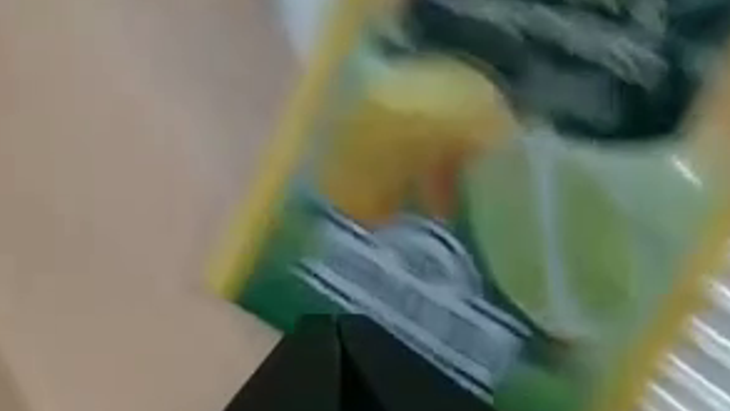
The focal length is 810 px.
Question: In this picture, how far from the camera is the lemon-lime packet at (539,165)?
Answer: ~12.0 centimetres

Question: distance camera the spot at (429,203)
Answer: ~12.4 centimetres

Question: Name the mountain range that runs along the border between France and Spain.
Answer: The Pyrenees run along the border between France and Spain.

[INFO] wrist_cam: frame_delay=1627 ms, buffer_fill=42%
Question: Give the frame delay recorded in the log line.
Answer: 1627 ms

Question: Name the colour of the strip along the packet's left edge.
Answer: The strip along its left edge is yellow.

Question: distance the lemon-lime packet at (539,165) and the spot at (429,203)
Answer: ~1.7 centimetres

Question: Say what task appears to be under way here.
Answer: The gripper seems to be reaching for or handling a packet.

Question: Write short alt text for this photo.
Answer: A blurry close-up of a packet with fruit pictured on it, above a plain surface.

